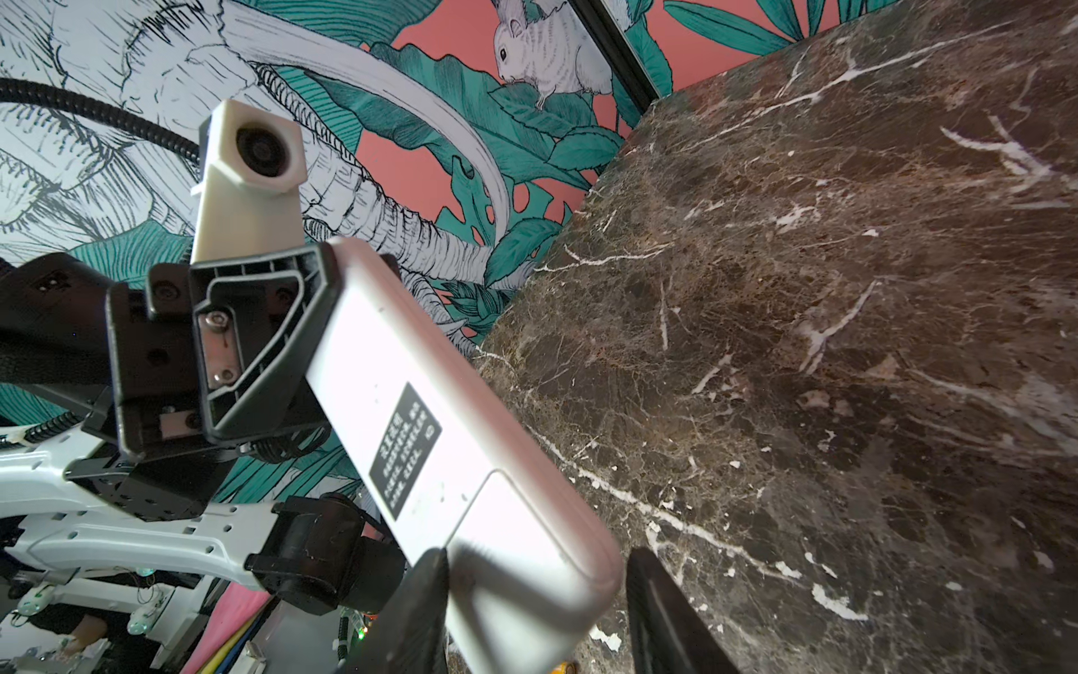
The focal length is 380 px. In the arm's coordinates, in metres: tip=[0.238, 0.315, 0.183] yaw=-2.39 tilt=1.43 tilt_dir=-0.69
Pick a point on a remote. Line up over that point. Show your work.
Remote: pixel (466, 467)
Spot straight below the gripper: (530, 566)
Gap right in the picture ≈ 0.004 m
Gap up in the picture ≈ 0.013 m
Picture right, in the arm's axes = (cos(yaw), sin(yaw)) = (cos(-2.39), sin(-2.39)) = (-0.731, -0.683)
Picture up, in the arm's axes = (-sin(yaw), cos(yaw)) = (0.683, -0.731)
Move = gap right * picture right + gap up * picture up = 0.004 * (-0.731, -0.683) + 0.013 * (0.683, -0.731) = (0.006, -0.012) m
Goal = tip + move = (0.238, 0.315) + (0.006, -0.012) = (0.244, 0.303) m
Distance to move = sqrt(0.006^2 + (-0.012)^2) = 0.013 m
Lined up to begin with (within 0.02 m)? 0.013 < 0.02, so yes
